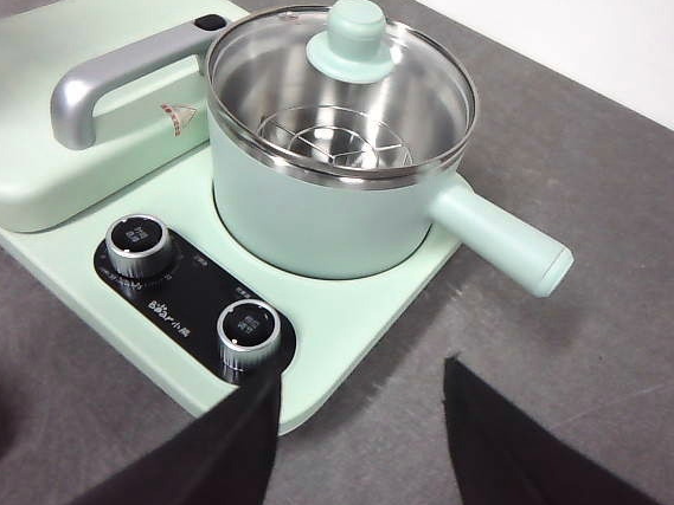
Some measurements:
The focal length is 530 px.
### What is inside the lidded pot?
a round wire rack

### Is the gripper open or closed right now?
open

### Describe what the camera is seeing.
A mint-green countertop cooker with two silver-rimmed control dials holds a pot with a glass lid, next to a mint section with a silver handle, on a dark grey surface with black gripper fingers in the foreground.

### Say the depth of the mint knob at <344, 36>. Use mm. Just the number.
281

